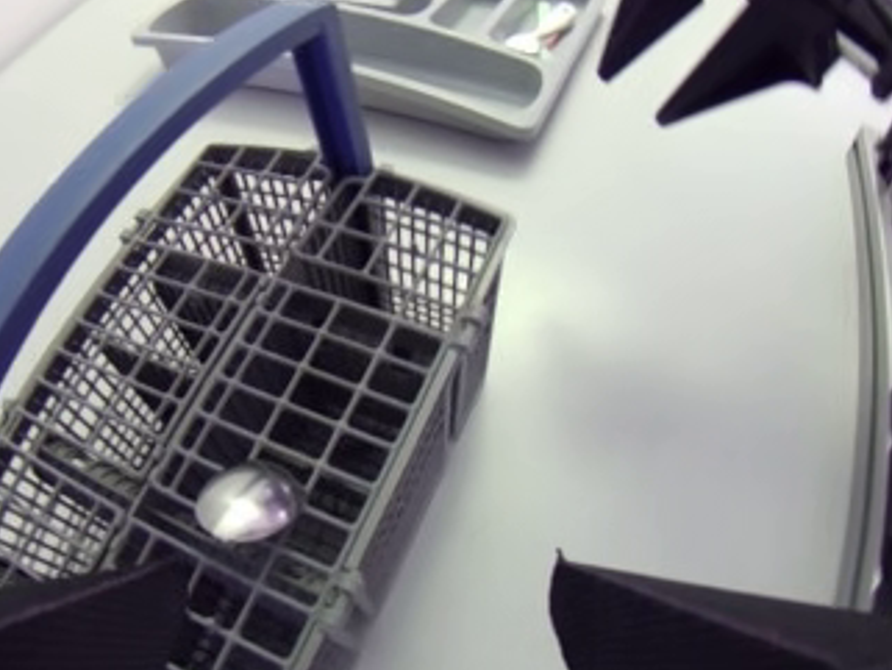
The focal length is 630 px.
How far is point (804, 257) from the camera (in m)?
0.357
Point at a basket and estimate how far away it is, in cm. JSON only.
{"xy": [270, 340], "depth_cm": 23.5}
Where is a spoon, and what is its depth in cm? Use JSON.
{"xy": [245, 507], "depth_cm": 18.5}
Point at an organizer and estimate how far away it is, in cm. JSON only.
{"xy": [462, 54], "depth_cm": 43.2}
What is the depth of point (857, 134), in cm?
41.3
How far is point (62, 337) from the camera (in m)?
0.230
